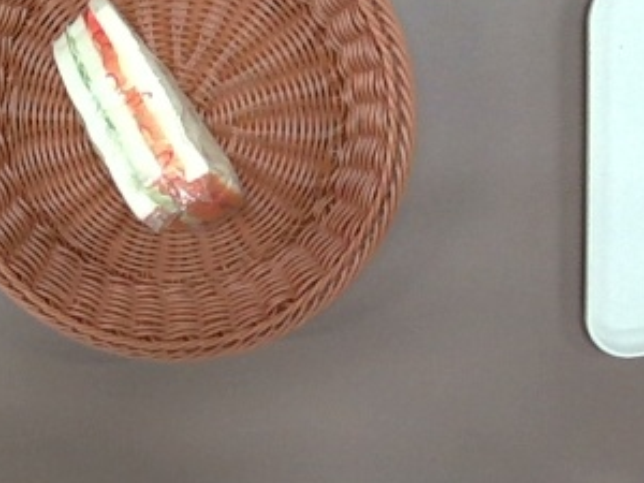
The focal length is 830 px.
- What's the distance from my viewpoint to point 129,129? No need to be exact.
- 453 mm.
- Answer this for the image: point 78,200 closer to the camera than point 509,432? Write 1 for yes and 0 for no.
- 1
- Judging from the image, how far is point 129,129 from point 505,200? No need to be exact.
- 270 mm.
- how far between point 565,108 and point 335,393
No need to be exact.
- 251 mm.
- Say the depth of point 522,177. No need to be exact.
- 590 mm.
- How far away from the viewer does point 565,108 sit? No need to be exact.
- 582 mm.
